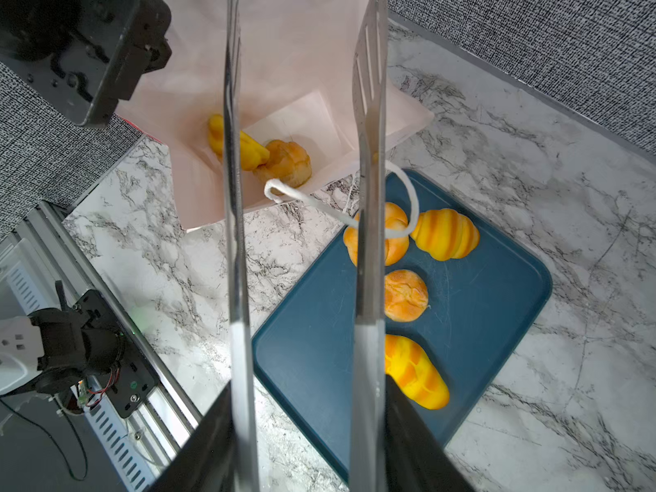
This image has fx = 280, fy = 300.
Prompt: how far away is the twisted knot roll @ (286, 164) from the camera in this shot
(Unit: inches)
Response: around 13.7 inches

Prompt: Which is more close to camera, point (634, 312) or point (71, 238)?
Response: point (634, 312)

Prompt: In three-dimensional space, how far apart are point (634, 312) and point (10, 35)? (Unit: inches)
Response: around 24.6 inches

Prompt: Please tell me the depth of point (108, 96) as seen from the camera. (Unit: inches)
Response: around 4.7 inches

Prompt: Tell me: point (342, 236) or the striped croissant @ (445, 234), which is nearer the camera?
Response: the striped croissant @ (445, 234)

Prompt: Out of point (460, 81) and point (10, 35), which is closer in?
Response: point (10, 35)

